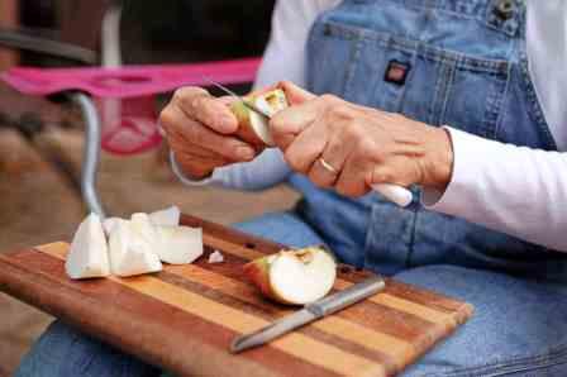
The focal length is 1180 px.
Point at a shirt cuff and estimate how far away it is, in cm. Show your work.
Pixel: (457, 175)
Edge pixels: (441, 211), (471, 134)
Size in the image = sqrt((471 - 441)^2 + (211 - 134)^2) = 83 px
Physical size ≈ 6.3 cm
Distance = focal length * physical size / size in the image = 1180 * 6.3 / 83 = 89.6 cm
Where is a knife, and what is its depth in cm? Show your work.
Pixel: (380, 187)
Edge pixels: (203, 76), (410, 203)
Size in the image = sqrt((410 - 203)^2 + (203 - 76)^2) = 243 px
Physical size ≈ 17.6 cm
Distance = focal length * physical size / size in the image = 1180 * 17.6 / 243 = 85.5 cm
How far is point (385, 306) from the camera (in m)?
0.844
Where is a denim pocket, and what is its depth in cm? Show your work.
Pixel: (422, 84)
Edge pixels: (310, 48), (500, 101)
Size in the image = sqrt((500 - 310)^2 + (101 - 48)^2) = 197 px
Physical size ≈ 17.6 cm
Distance = focal length * physical size / size in the image = 1180 * 17.6 / 197 = 105.4 cm
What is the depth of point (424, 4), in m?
1.061
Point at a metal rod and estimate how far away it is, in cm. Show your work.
Pixel: (90, 152)
Edge pixels: (86, 95), (94, 211)
Size in the image = sqrt((94 - 86)^2 + (211 - 95)^2) = 116 px
Physical size ≈ 13.4 cm
Distance = focal length * physical size / size in the image = 1180 * 13.4 / 116 = 136.3 cm
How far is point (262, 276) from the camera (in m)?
0.841
